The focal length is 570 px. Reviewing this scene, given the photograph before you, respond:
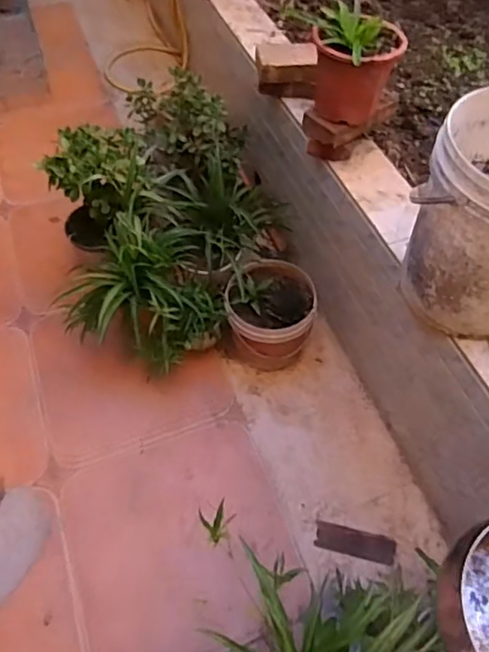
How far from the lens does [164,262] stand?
144.7 centimetres

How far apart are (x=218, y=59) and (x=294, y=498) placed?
1.519m

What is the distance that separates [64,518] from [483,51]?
1.792 metres

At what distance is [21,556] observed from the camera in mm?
1333

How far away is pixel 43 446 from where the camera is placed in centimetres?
148.8

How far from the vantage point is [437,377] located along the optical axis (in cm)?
121.8

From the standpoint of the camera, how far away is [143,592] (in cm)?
136.0

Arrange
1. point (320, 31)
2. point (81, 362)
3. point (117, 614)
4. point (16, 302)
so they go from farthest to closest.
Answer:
point (16, 302), point (81, 362), point (117, 614), point (320, 31)

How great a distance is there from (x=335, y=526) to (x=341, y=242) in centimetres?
71.0

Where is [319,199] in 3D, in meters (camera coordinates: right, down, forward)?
(0.205, -0.346, 1.520)

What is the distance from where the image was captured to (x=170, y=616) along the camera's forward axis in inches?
52.25

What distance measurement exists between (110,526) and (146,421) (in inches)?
10.25

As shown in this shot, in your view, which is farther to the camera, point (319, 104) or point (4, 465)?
point (4, 465)

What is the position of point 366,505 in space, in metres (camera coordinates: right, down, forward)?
(0.300, 0.435, 1.429)

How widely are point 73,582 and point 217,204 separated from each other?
3.194 feet

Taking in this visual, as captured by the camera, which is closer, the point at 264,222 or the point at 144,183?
the point at 144,183

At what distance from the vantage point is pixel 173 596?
1.348 metres

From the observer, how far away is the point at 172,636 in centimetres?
130.5

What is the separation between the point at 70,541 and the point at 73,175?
92.2cm

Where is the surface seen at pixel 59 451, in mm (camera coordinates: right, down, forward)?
(-473, 319, 1489)

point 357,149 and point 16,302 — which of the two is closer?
point 357,149

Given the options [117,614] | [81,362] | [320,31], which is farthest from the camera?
[81,362]

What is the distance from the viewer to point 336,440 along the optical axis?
5.007ft
